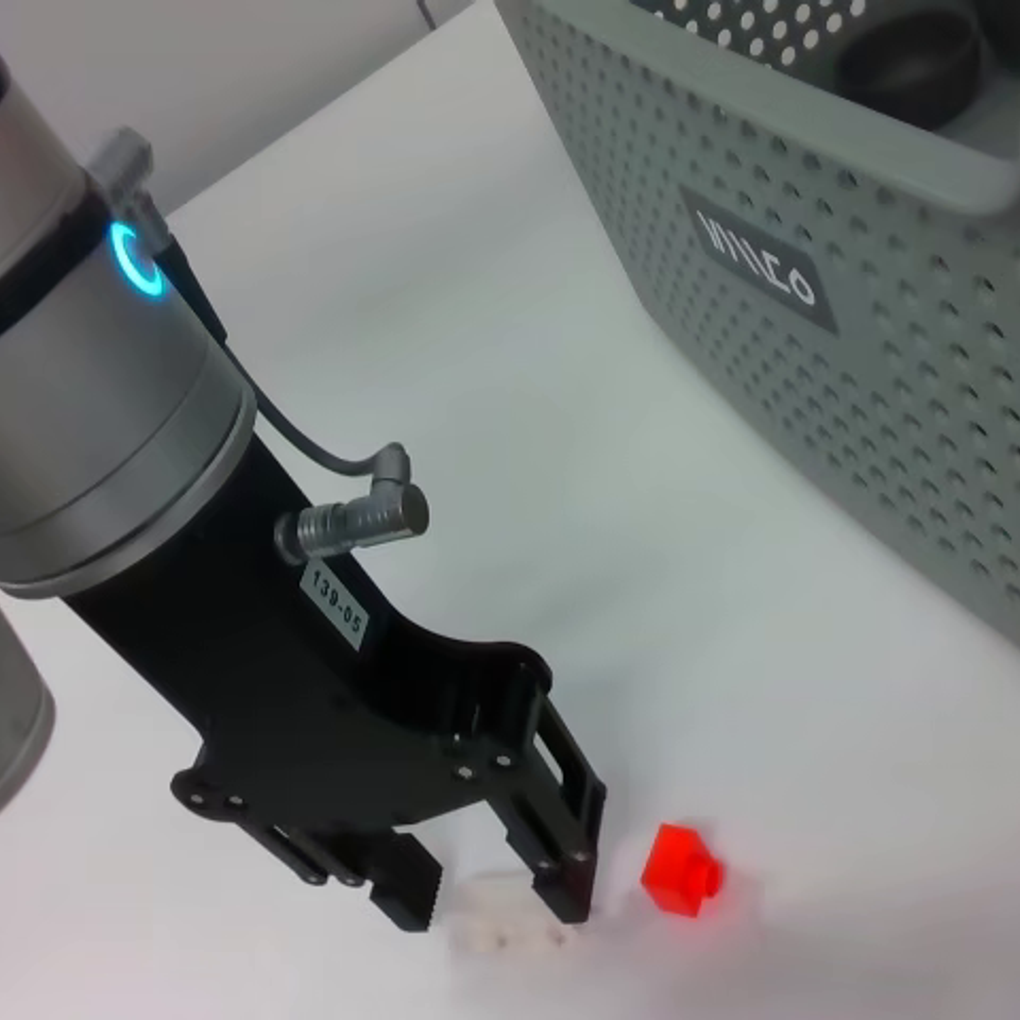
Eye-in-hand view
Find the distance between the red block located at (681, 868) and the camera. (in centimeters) Relative to the camera, the red block located at (681, 868) sits at a depth of 29.8 cm.
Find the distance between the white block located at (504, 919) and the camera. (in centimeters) Relative to the camera, the white block located at (504, 919) sits at a depth of 32.3 cm.
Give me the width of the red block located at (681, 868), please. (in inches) The width across the red block located at (681, 868) works out to 0.7 in.
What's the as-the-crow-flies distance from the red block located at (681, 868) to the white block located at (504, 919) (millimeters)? The distance from the red block located at (681, 868) to the white block located at (504, 919) is 52 mm.
